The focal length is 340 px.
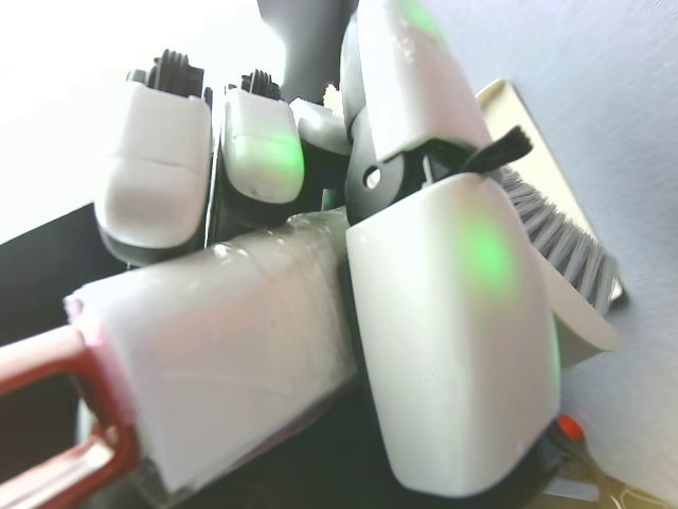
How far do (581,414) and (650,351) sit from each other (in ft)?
0.496

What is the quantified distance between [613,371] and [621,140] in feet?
0.657

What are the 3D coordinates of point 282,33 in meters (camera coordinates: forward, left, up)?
(0.351, 0.063, 0.256)

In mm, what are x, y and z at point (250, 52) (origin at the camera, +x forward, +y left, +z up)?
(349, 96, 234)

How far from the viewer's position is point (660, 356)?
22.6 centimetres

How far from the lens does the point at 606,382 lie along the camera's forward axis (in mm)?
288

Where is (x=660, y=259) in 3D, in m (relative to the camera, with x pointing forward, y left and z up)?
(0.192, -0.192, 0.008)

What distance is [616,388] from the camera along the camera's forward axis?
28.1cm

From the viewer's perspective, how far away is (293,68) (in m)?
0.396

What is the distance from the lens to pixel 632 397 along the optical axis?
0.267 meters

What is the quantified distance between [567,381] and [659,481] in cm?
10.9

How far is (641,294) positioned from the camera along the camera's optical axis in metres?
0.216

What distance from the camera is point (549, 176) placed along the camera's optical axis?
23.2cm

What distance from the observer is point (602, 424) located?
319 millimetres

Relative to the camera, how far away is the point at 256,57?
358mm
